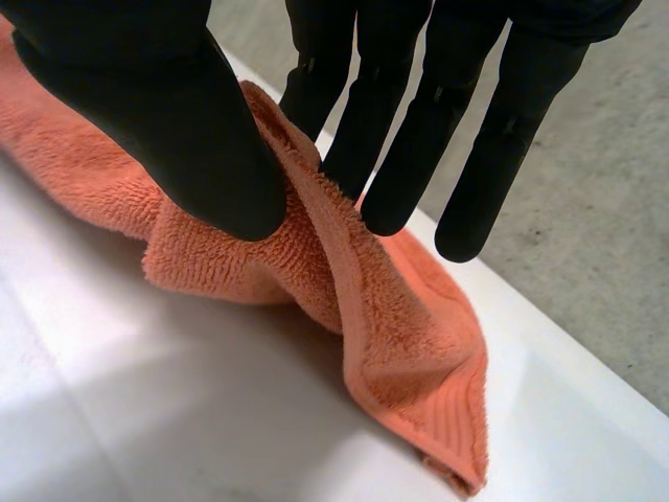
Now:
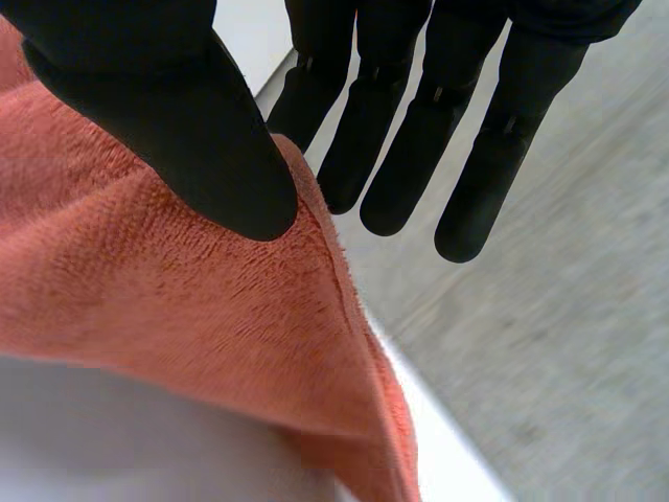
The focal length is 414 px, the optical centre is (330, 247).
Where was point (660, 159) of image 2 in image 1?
out of view
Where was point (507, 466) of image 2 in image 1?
[518, 271]
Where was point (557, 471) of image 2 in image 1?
[564, 262]
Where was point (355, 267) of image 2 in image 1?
hidden
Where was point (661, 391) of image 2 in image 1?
[655, 165]
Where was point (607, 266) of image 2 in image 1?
[599, 55]
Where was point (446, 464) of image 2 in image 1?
[461, 272]
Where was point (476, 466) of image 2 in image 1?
[489, 275]
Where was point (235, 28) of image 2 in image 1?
out of view
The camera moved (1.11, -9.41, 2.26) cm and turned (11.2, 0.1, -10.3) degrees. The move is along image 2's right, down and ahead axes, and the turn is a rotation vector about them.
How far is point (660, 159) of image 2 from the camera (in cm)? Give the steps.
Same point in image 1: out of view, so can't triangulate
Depth ≈ 49.5 cm
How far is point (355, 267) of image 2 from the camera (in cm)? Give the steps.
Same point in image 1: hidden, so can't triangulate
Depth ≈ 69.8 cm
